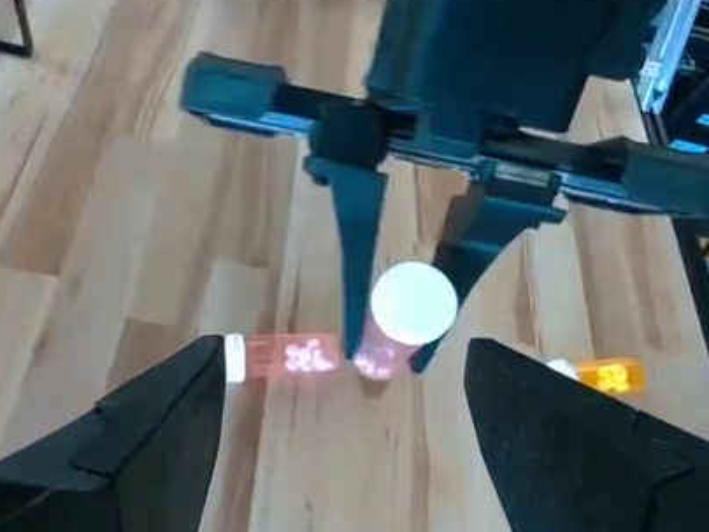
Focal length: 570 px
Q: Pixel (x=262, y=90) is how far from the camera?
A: Roughly 206 mm
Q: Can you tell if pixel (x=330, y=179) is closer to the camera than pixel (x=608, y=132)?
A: Yes
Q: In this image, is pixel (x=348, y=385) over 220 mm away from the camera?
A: Yes
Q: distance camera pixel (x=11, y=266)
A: Roughly 318 mm
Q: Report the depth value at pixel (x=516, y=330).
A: Roughly 395 mm
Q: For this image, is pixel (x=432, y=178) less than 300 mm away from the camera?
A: No
